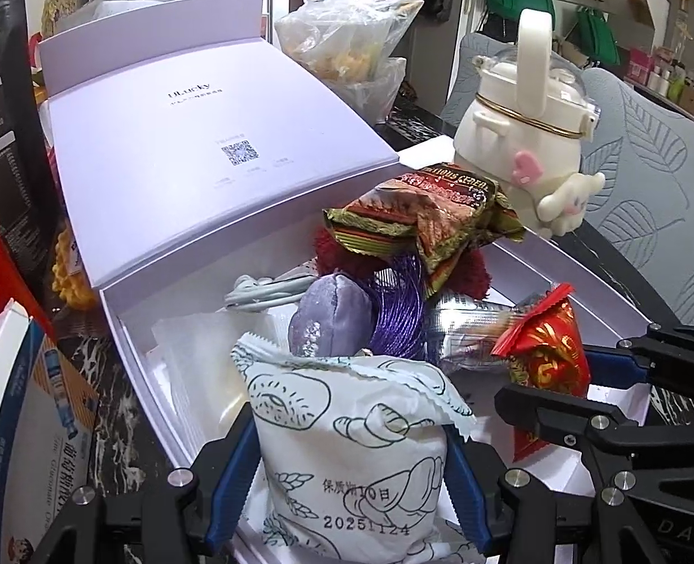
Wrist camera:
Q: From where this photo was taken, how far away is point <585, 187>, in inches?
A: around 7.5in
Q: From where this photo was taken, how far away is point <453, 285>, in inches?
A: around 6.6in
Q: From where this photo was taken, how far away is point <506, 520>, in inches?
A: around 2.3in
